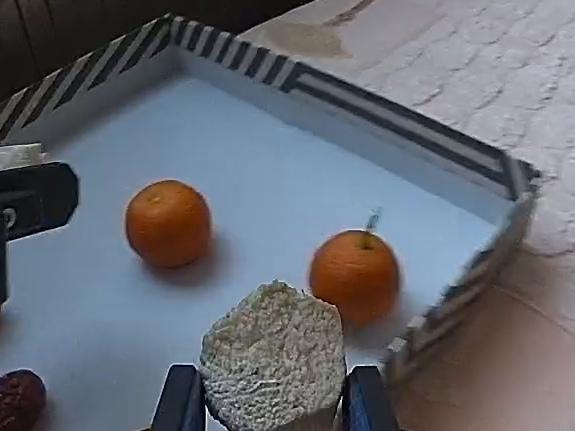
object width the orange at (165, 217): 3.3 centimeters.
